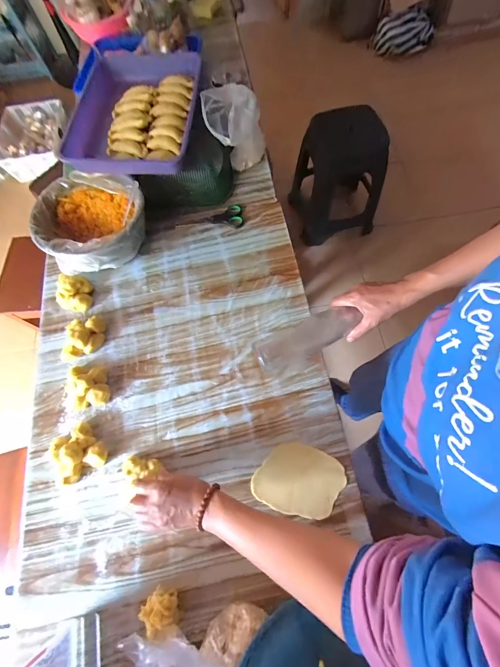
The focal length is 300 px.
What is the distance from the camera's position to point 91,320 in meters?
0.617

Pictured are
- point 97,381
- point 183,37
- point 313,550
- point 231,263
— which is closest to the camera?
point 313,550

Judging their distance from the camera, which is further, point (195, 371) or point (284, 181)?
point (284, 181)

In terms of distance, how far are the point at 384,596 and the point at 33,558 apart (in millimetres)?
569

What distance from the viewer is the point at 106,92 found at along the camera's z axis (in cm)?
71.2

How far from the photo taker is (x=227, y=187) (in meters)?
0.762

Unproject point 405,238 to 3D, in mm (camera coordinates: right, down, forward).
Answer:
(811, -494, 1568)

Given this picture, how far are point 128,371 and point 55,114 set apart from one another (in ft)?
6.973

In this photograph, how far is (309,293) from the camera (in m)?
1.617

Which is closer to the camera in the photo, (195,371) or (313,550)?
(313,550)

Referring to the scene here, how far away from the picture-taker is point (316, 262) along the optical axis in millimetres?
1592

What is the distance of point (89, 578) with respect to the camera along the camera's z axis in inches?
19.28

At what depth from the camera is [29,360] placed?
154.9 cm

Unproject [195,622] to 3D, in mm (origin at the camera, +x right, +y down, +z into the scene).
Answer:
(-82, 440, 459)

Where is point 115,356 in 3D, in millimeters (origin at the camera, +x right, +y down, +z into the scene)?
(-279, 47, 626)

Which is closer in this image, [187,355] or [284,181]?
[187,355]

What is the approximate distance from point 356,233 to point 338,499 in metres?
1.402

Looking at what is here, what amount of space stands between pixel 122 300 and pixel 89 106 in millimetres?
456

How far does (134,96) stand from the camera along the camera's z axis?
2.293 ft

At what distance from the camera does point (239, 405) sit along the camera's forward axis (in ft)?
1.896

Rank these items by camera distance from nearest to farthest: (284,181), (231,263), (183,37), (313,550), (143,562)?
1. (313,550)
2. (143,562)
3. (231,263)
4. (183,37)
5. (284,181)

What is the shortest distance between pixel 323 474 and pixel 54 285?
0.701 m

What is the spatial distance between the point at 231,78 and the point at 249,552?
38.64 inches
